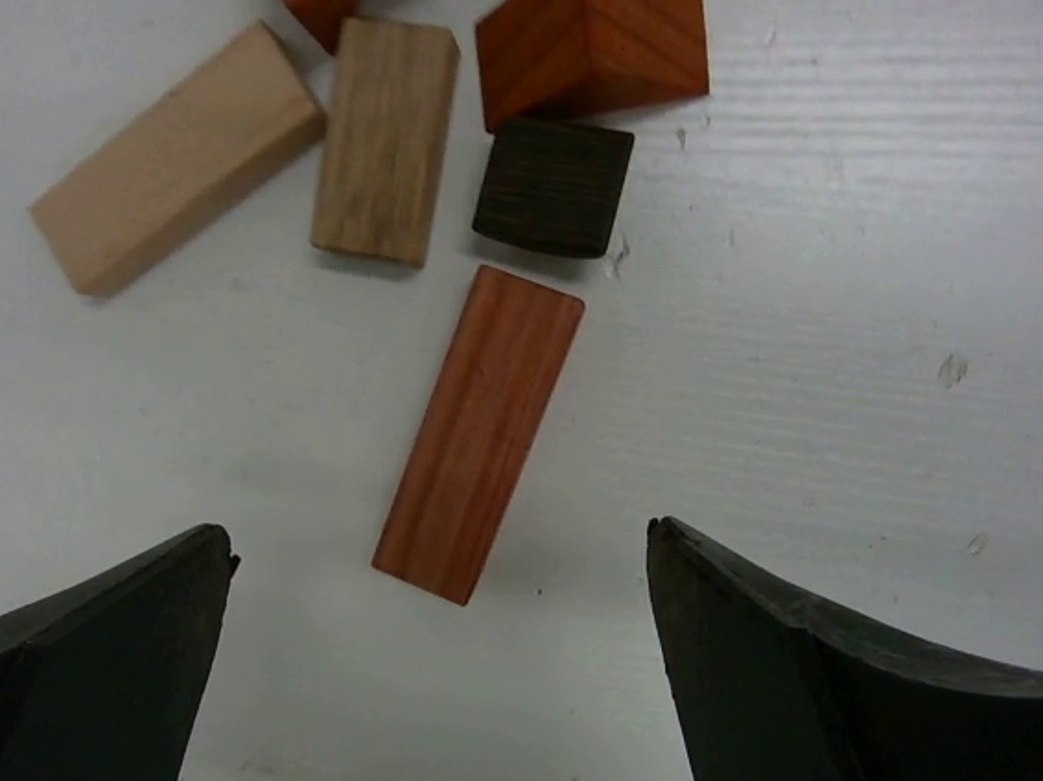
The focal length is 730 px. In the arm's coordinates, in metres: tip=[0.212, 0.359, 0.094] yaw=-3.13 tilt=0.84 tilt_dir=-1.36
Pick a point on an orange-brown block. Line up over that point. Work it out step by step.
Orange-brown block: at (515, 336)
Where the gripper would land: (485, 507)
Offset right in the picture ~ 0.010 m
Offset up in the picture ~ 0.046 m
Picture right, in the arm's axes = (cos(yaw), sin(yaw)) = (cos(-3.13), sin(-3.13)) = (-1.000, -0.012)
Picture up, in the arm's axes = (-sin(yaw), cos(yaw)) = (0.012, -1.000)
Move = offset right * picture right + offset up * picture up = 0.010 * (-1.000, -0.012) + 0.046 * (0.012, -1.000) = (-0.009, -0.046) m
New position = tip + move = (0.212, 0.359) + (-0.009, -0.046) = (0.203, 0.313) m
Distance to move = sqrt((-0.009)**2 + (-0.046)**2) = 0.047 m
Lined up to begin with (within 0.02 m)? 0.047 >= 0.02, so no
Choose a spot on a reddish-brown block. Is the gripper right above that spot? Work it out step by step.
Reddish-brown block: at (559, 59)
Where the gripper would land: (485, 507)
Offset right in the picture ~ 0.022 m
Offset up in the picture ~ 0.110 m
Picture right, in the arm's axes = (cos(yaw), sin(yaw)) = (cos(-3.13), sin(-3.13)) = (-1.000, -0.012)
Picture up, in the arm's axes = (-sin(yaw), cos(yaw)) = (0.012, -1.000)
Move = offset right * picture right + offset up * picture up = 0.022 * (-1.000, -0.012) + 0.110 * (0.012, -1.000) = (-0.021, -0.110) m
New position = tip + move = (0.212, 0.359) + (-0.021, -0.110) = (0.191, 0.249) m
Distance to move = sqrt((-0.021)**2 + (-0.110)**2) = 0.112 m
Lined up (within 0.02 m)? 0.112 >= 0.02, so no
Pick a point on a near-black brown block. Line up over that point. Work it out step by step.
Near-black brown block: at (555, 175)
Where the gripper would land: (485, 507)
Offset right in the picture ~ 0.021 m
Offset up in the picture ~ 0.085 m
Picture right, in the arm's axes = (cos(yaw), sin(yaw)) = (cos(-3.13), sin(-3.13)) = (-1.000, -0.012)
Picture up, in the arm's axes = (-sin(yaw), cos(yaw)) = (0.012, -1.000)
Move = offset right * picture right + offset up * picture up = 0.021 * (-1.000, -0.012) + 0.085 * (0.012, -1.000) = (-0.020, -0.085) m
New position = tip + move = (0.212, 0.359) + (-0.020, -0.085) = (0.192, 0.274) m
Distance to move = sqrt((-0.020)**2 + (-0.085)**2) = 0.087 m
Lined up to begin with (within 0.02 m)? 0.087 >= 0.02, so no
